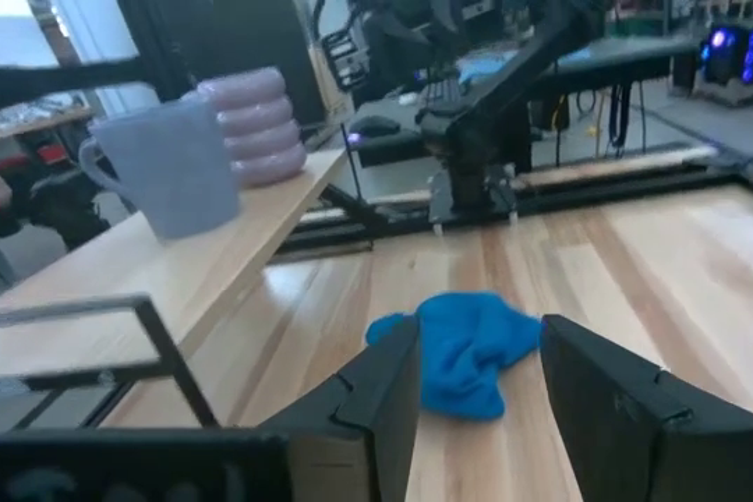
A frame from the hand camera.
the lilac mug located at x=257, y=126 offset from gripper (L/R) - 19.0 cm left
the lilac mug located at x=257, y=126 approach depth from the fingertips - 36.4 cm
